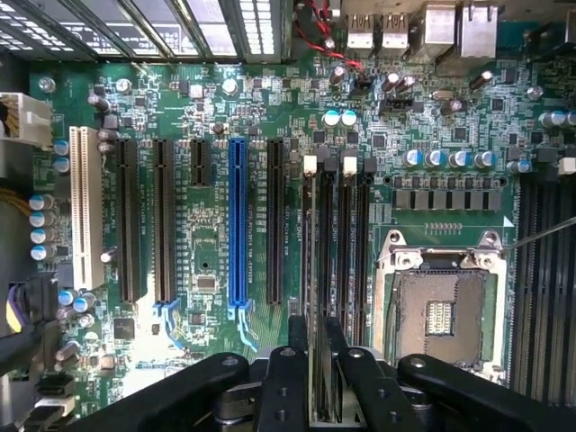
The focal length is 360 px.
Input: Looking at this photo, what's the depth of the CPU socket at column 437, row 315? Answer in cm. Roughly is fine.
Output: 20 centimetres
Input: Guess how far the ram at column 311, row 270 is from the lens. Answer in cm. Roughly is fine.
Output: 19 centimetres
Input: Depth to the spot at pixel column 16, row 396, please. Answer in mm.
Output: 197 millimetres
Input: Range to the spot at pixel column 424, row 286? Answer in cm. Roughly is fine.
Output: 20 centimetres
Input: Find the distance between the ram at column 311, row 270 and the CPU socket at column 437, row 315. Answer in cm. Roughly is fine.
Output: 8 centimetres
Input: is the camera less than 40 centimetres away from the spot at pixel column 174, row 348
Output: yes
